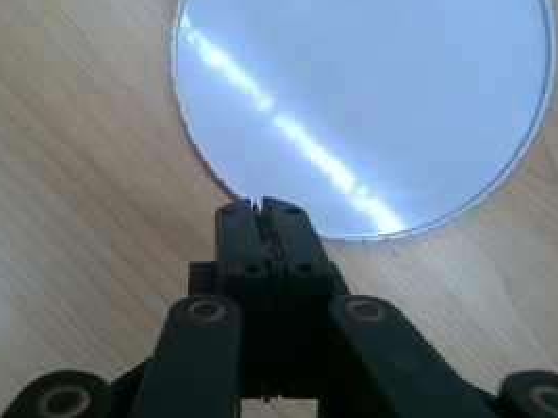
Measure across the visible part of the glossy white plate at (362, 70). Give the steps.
Real size ~ 16.4 cm
Opposite edges: (178, 100), (546, 100)
Size in the image = 546 - 178 = 368 px
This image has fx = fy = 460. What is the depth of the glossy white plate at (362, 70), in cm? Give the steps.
Depth = focal length * real size / size in the image = 460 * 16.4 / 368 = 20.5 cm
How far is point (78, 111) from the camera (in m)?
0.220
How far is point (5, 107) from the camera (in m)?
0.221
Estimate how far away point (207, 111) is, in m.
0.205
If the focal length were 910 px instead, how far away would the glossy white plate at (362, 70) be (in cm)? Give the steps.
Depth = focal length * real size / size in the image = 910 * 16.4 / 368 = 40.6 cm
